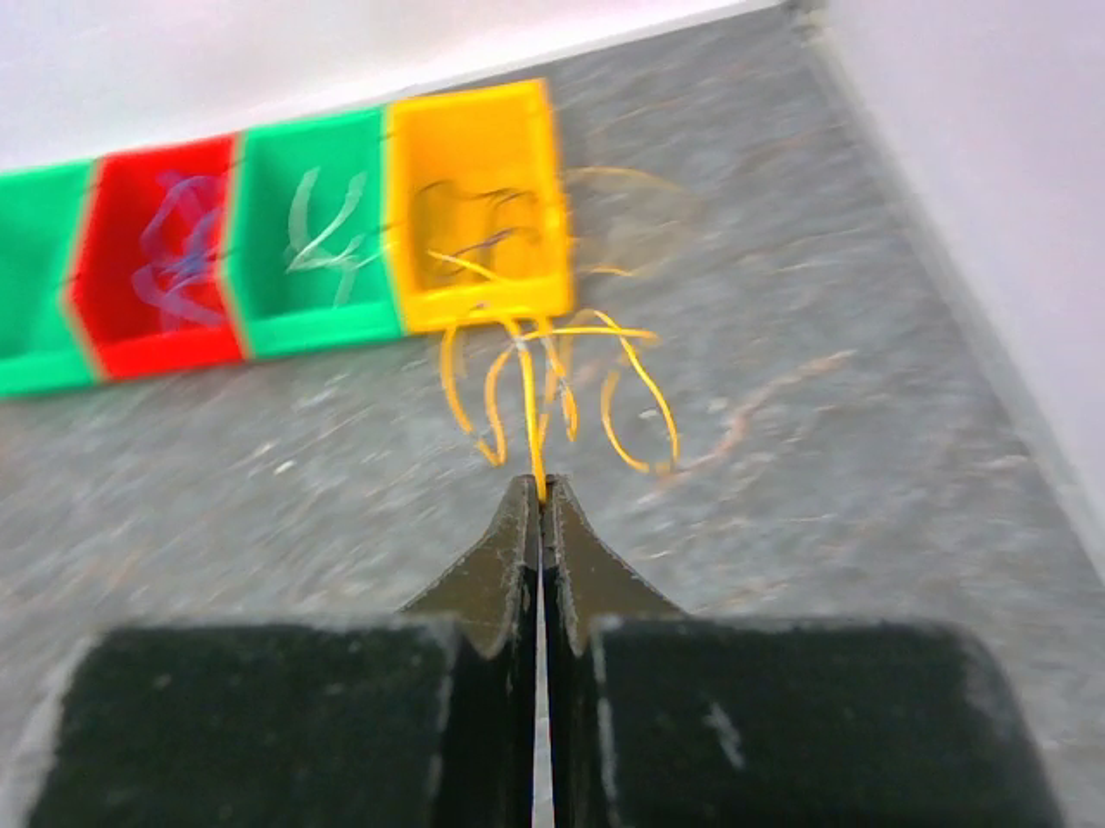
### The yellow bin at (473,181) less wide than 6 cm?
no

### What depth does the camera see the yellow bin at (473,181) at, in cm? No need to be exact. Digits only.
57

